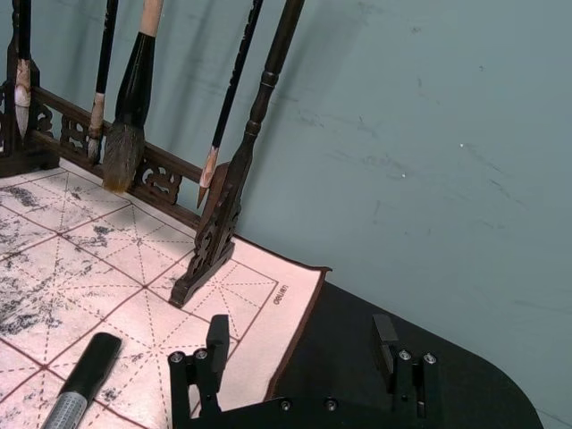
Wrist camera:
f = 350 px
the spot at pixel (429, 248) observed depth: 15.4 in
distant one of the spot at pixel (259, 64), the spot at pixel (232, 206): the spot at pixel (259, 64)
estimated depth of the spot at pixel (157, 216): 16.4 in
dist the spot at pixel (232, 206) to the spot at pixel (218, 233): 1.1 in
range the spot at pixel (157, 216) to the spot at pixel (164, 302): 5.5 in
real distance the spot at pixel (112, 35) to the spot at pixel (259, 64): 5.8 in
